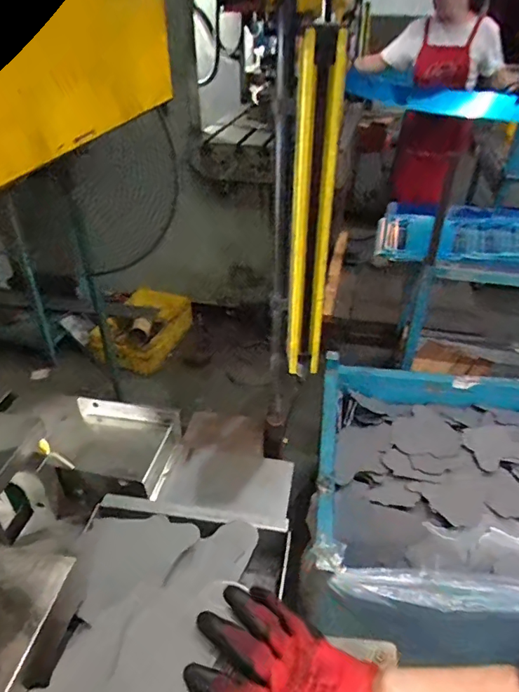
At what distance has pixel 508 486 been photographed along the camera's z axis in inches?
47.94

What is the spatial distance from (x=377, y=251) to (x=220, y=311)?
1251 mm

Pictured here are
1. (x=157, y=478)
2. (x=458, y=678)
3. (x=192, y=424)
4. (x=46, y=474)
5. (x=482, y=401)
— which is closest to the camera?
(x=458, y=678)

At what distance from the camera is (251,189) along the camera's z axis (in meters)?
2.407

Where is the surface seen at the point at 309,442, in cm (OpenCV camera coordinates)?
(19.0, 36.6, 178.8)

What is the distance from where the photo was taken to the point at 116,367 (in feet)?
7.996

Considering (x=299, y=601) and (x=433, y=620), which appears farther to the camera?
(x=299, y=601)

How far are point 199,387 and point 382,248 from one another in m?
1.238

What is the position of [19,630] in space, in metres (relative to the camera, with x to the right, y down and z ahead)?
(-0.198, 0.235, 0.390)

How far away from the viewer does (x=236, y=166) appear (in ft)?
7.702

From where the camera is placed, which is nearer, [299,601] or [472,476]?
[299,601]

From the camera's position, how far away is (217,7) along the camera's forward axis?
234.2 cm

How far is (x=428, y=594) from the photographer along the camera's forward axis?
0.931 meters

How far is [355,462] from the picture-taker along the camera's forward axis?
1.276m

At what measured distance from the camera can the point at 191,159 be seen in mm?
2451

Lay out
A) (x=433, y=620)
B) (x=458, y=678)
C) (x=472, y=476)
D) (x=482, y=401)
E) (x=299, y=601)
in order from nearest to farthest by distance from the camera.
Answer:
(x=458, y=678)
(x=433, y=620)
(x=299, y=601)
(x=472, y=476)
(x=482, y=401)

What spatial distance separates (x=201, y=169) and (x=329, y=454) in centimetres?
176.9

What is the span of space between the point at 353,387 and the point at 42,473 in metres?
1.087

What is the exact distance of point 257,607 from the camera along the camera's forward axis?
1.423 ft

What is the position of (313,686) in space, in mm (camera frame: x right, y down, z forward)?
(43, 274, 381)

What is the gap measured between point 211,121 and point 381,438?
196.4 cm

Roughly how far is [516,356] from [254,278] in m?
1.440

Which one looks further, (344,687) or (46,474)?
(46,474)
